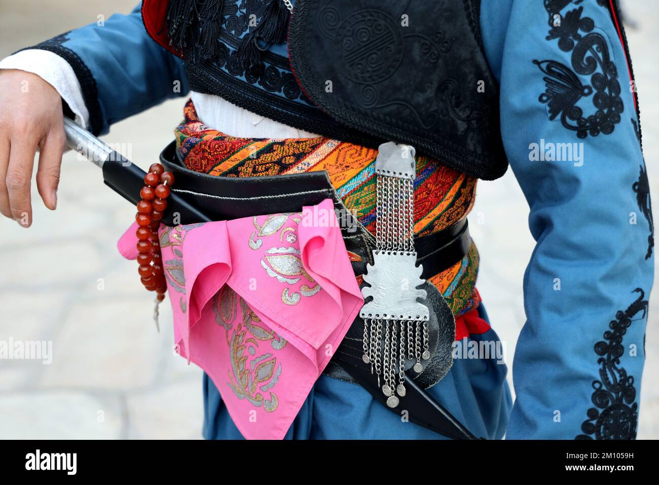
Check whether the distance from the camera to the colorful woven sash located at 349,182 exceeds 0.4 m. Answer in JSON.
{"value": true}
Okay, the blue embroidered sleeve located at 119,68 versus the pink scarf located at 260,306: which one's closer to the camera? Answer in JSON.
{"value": "pink scarf"}
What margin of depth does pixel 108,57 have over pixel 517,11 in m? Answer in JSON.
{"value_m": 0.292}
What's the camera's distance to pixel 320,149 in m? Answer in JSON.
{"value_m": 1.042}
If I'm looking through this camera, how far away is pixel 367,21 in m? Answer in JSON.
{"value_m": 0.982}
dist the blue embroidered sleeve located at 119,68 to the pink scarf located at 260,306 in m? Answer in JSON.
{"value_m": 0.407}
